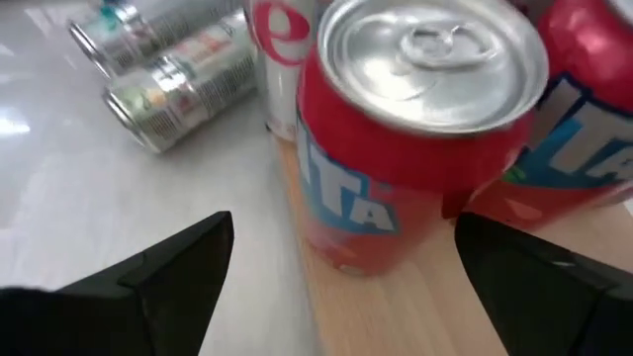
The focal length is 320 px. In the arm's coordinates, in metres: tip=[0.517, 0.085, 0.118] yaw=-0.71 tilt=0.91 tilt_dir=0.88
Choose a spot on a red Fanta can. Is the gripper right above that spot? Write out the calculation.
Red Fanta can: at (415, 148)
Spot straight below the gripper: (344, 233)
Error right in the picture ≈ 0.014 m
Error up in the picture ≈ 0.003 m
Picture right, in the arm's axes = (cos(yaw), sin(yaw)) = (cos(-0.71), sin(-0.71)) = (0.758, -0.652)
Picture up, in the arm's axes = (-sin(yaw), cos(yaw)) = (0.652, 0.758)
Move = error right × picture right + error up × picture up = 0.014 × (0.758, -0.652) + 0.003 × (0.652, 0.758) = (0.013, -0.007) m
New position = tip + move = (0.517, 0.085) + (0.013, -0.007) = (0.530, 0.078) m
Distance to move = √(0.013² + (-0.007)²) = 0.015 m
Lined up (within 0.02 m)? 0.015 < 0.02, so yes
